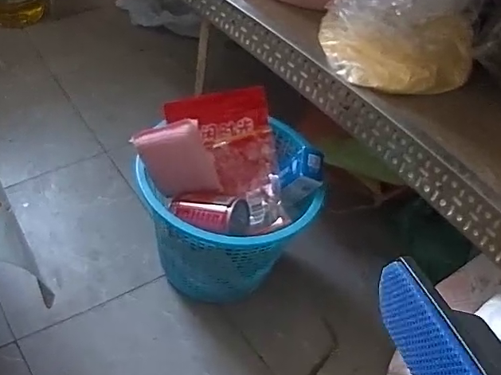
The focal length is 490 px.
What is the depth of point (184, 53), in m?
1.223
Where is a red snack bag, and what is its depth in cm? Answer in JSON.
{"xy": [232, 121], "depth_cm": 63.5}
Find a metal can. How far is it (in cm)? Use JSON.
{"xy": [218, 214], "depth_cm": 57.8}
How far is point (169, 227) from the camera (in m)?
0.580
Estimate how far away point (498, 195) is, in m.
0.421
